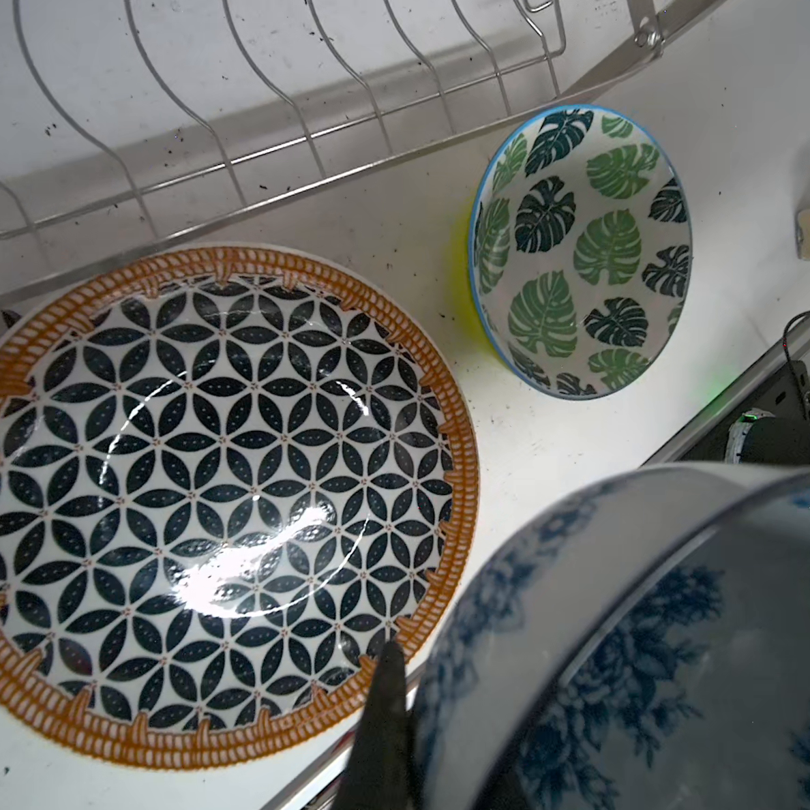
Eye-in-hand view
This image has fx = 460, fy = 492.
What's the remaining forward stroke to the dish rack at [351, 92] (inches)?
Approx. 8.6 inches.
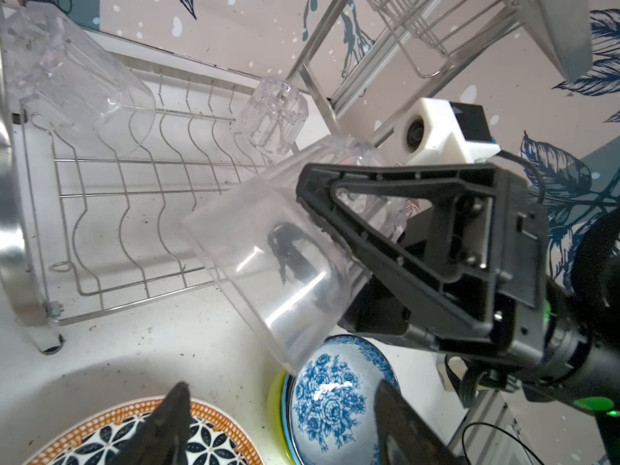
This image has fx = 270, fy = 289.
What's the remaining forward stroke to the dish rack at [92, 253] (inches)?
Approx. 6.9 inches.
